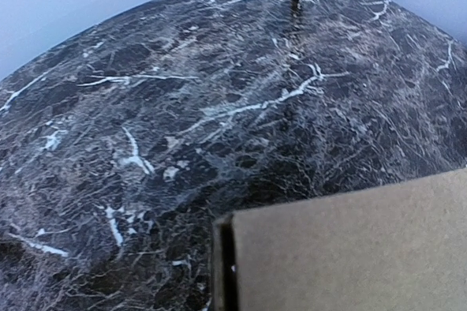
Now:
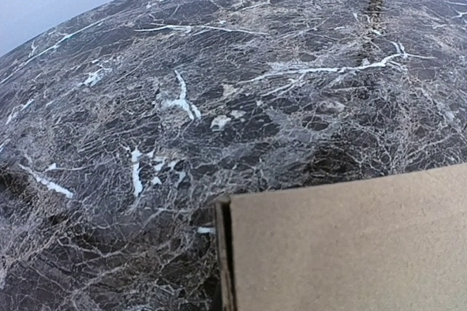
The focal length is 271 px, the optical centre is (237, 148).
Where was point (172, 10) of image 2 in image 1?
[108, 59]
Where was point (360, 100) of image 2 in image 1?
[282, 132]
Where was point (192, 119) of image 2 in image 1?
[147, 174]
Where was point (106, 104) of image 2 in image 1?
[71, 168]
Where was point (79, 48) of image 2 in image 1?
[30, 108]
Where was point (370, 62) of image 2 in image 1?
[289, 92]
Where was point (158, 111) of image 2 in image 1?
[118, 170]
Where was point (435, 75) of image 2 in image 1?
[349, 91]
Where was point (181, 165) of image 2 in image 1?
[148, 215]
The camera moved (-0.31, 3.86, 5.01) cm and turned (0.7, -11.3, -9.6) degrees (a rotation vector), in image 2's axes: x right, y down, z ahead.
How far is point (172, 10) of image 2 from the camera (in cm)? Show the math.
Match in image 1: (108, 59)
Lens distortion: too large to triangulate
Estimated depth ≈ 33.2 cm
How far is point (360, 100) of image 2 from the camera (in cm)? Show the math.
Match in image 1: (282, 132)
Lens distortion: too large to triangulate
Estimated depth ≈ 20.4 cm
